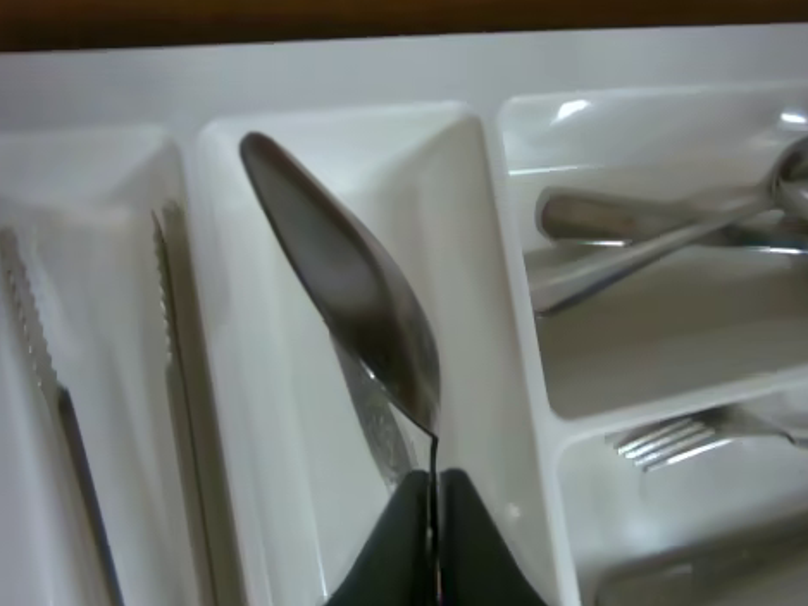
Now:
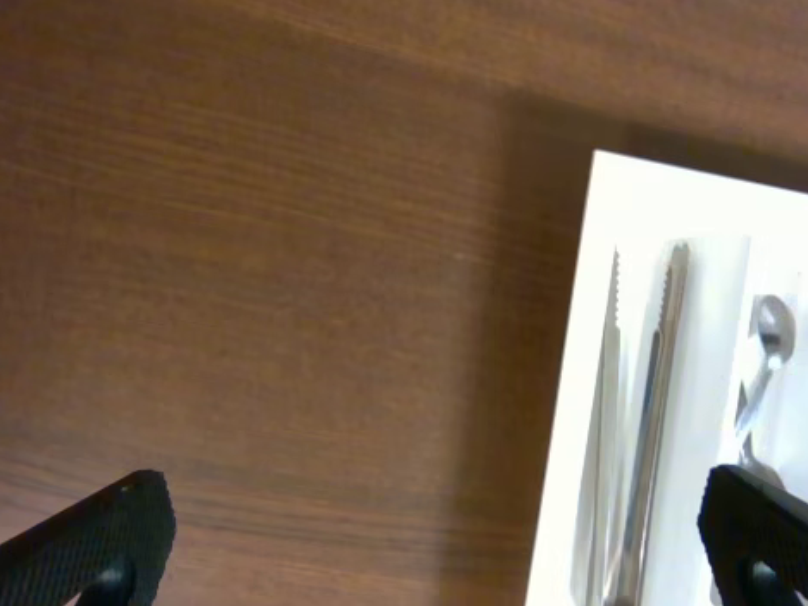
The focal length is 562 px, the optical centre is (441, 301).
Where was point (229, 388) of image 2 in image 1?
out of view
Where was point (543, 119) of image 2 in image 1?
out of view
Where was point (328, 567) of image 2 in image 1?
out of view
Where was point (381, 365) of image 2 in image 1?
out of view
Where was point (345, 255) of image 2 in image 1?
out of view
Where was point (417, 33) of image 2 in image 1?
out of view
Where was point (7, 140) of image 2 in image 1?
out of view
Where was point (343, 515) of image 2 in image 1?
out of view
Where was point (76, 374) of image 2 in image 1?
out of view
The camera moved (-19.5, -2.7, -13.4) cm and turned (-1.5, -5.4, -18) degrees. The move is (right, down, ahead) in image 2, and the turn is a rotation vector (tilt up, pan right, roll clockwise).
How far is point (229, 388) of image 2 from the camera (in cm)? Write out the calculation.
Same point in image 1: out of view, so can't triangulate
Estimated depth: about 29.2 cm
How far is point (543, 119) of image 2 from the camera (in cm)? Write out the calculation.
Same point in image 1: out of view, so can't triangulate
Estimated depth: about 31.6 cm
